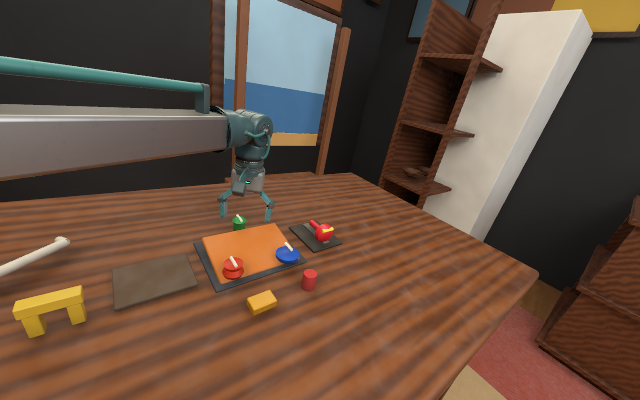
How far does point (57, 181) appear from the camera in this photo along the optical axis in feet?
6.112

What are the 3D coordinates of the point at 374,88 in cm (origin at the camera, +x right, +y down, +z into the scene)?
(69.6, -142.4, 322.7)

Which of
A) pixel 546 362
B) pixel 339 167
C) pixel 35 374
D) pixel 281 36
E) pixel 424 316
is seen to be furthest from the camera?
pixel 339 167

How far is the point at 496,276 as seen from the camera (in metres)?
0.657

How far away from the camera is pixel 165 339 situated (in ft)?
1.191

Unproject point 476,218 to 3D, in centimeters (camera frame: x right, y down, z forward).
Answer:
(123.1, 14.5, 198.7)

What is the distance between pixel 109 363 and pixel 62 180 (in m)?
2.289

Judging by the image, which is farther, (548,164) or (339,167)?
(339,167)

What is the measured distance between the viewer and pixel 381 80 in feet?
10.269

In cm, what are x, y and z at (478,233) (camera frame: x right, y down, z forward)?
(138.9, 29.4, 221.5)

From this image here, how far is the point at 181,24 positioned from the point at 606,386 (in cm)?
337.4

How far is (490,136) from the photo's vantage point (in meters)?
1.841

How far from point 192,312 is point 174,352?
0.218 feet

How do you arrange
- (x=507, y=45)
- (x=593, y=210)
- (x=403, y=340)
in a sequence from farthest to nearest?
(x=593, y=210), (x=507, y=45), (x=403, y=340)

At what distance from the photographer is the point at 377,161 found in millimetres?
3336

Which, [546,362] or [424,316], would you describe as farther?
[546,362]

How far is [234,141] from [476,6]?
9.194 ft

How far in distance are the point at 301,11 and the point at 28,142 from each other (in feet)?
4.564

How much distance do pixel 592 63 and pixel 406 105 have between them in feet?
4.220

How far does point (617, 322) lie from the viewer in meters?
1.199

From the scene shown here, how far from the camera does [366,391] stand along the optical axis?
34.8 centimetres

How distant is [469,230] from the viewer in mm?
2037

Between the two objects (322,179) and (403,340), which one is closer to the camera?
(403,340)
